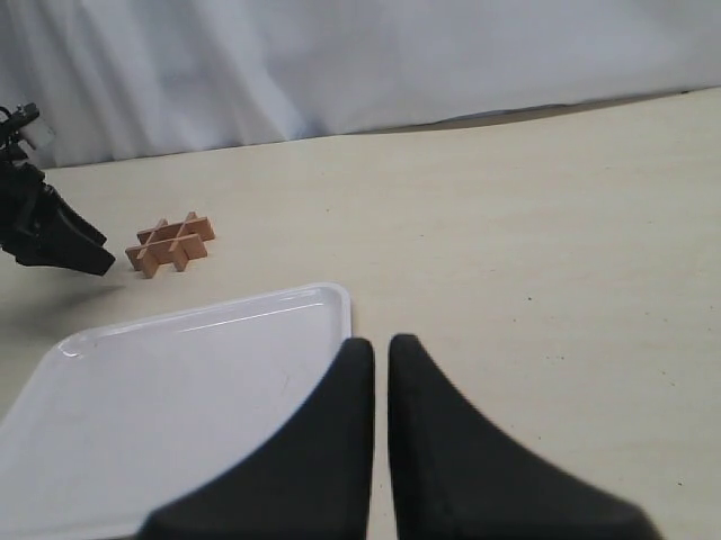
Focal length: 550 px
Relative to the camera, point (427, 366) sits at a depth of 10.0 centimetres.
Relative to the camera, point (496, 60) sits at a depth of 61.9 centimetres.
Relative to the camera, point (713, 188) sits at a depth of 46.5 centimetres.
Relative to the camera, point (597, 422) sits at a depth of 31.1 centimetres.
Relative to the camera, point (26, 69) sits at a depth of 71.9 centimetres.
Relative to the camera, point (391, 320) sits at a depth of 40.8 centimetres.
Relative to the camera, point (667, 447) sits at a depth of 29.3 centimetres.
